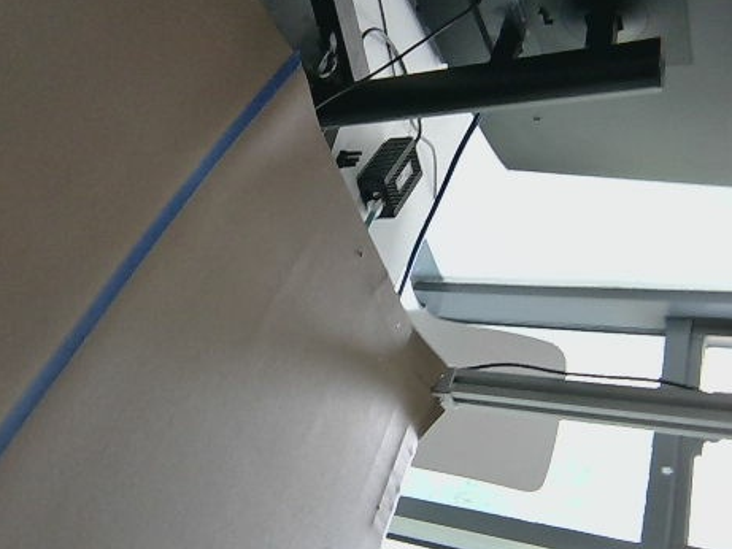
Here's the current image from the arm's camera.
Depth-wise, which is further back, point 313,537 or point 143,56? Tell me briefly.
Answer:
That would be point 313,537.
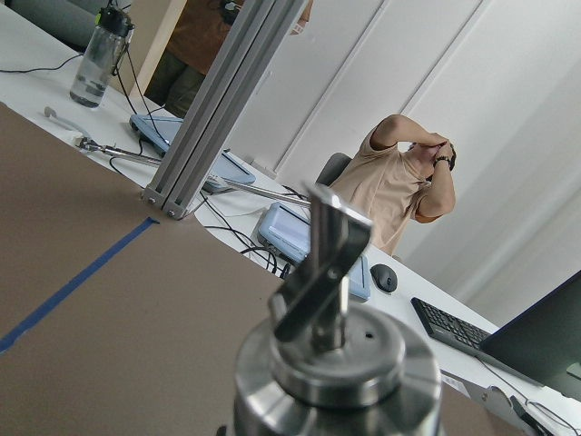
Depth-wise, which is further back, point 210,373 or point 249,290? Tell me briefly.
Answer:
That would be point 249,290.
